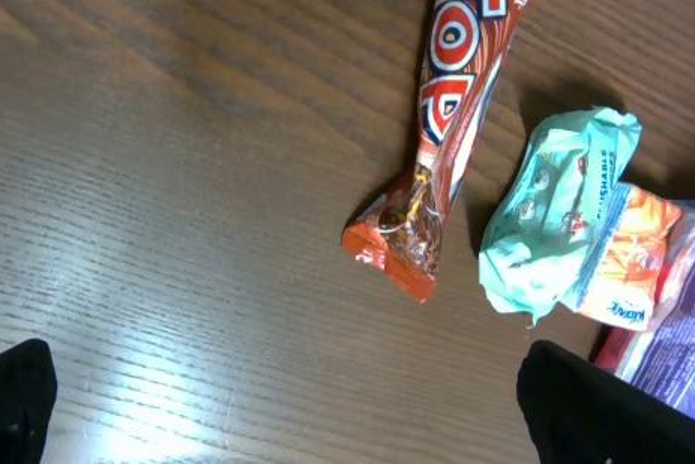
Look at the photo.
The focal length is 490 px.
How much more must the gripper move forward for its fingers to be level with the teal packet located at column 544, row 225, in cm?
14.4 cm
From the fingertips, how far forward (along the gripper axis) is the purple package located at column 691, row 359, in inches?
5.2 in
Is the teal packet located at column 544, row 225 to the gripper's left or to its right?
Right
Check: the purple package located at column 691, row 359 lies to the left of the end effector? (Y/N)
N
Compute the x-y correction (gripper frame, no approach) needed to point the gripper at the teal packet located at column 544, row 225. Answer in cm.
13.1 cm to the right, 5.0 cm down
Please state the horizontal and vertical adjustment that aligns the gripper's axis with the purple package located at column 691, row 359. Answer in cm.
22.6 cm to the right, 12.8 cm down
